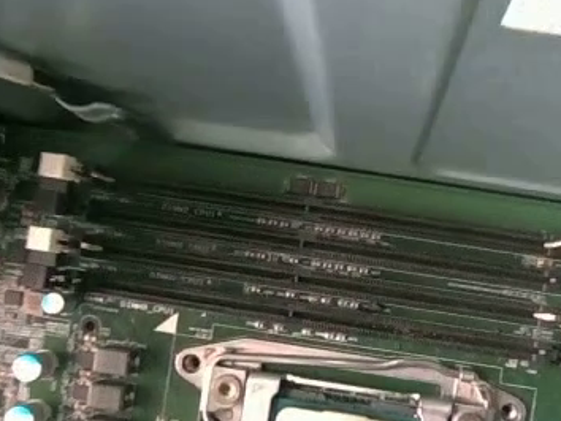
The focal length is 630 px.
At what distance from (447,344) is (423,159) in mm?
54

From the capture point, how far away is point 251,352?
18.4 centimetres

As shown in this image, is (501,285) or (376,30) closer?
(376,30)

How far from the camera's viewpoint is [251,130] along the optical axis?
0.188 meters

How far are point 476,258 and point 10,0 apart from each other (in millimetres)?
128

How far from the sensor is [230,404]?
7.02 inches

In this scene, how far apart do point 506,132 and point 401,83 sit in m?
0.032

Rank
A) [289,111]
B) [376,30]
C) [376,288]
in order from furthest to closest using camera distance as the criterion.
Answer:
1. [376,288]
2. [289,111]
3. [376,30]

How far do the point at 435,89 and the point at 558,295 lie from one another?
8.7 centimetres

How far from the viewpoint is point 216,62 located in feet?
0.442

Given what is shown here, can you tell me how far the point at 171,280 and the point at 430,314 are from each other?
0.254 ft

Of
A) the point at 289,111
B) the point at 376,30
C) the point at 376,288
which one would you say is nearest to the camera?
the point at 376,30

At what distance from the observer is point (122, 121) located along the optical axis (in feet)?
0.626

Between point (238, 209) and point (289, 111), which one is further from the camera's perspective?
point (238, 209)

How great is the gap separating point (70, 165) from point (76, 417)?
7.4cm

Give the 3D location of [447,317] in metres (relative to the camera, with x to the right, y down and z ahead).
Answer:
(0.049, 0.031, 0.177)

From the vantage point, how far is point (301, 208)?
0.188 metres

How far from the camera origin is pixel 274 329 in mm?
185

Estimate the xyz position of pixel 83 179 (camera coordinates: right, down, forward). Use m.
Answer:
(-0.056, -0.008, 0.189)

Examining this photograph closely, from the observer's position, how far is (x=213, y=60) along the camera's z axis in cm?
13.4

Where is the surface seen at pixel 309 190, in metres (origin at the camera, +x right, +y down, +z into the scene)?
(0.009, -0.006, 0.189)

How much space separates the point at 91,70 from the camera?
0.513 feet

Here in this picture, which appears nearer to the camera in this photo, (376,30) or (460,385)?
(376,30)
